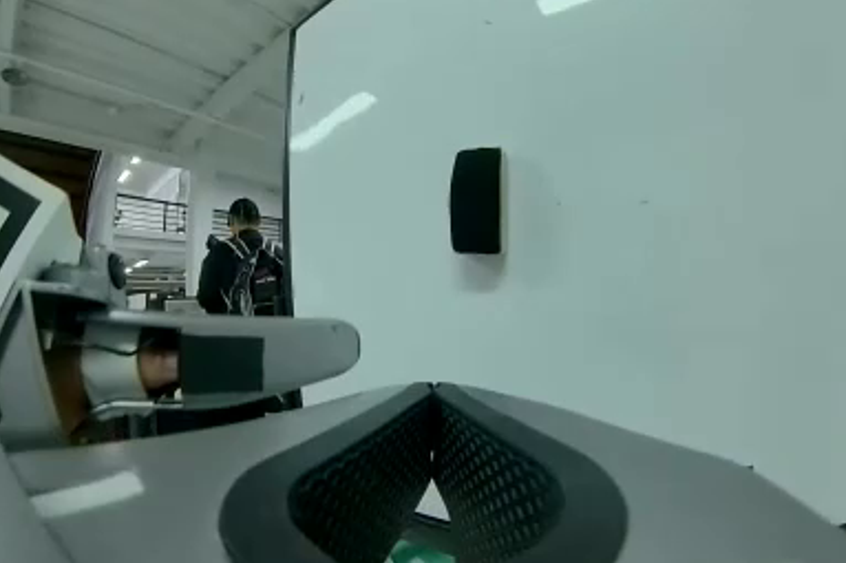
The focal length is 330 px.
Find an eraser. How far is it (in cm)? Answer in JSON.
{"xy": [473, 204], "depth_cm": 33.2}
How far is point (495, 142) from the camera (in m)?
0.344
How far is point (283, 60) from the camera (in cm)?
199.4
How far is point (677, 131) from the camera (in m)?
0.253
